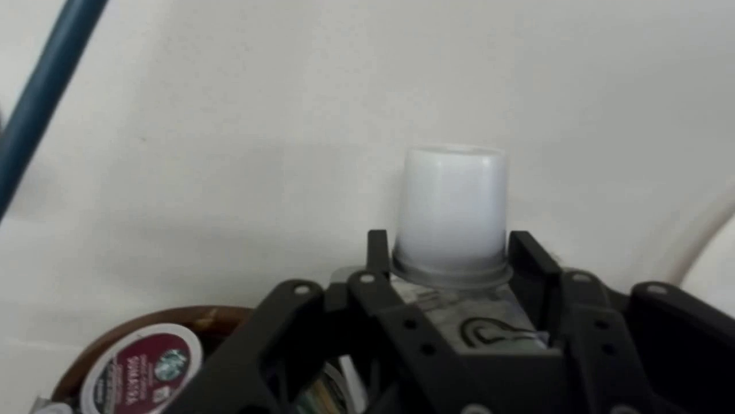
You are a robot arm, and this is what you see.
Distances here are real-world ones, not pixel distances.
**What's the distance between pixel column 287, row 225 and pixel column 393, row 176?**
around 6.1 centimeters

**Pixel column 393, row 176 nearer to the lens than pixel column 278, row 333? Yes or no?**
no

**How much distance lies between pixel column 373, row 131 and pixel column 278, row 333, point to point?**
around 12.5 centimeters

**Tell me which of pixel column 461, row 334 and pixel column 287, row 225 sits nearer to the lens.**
pixel column 461, row 334

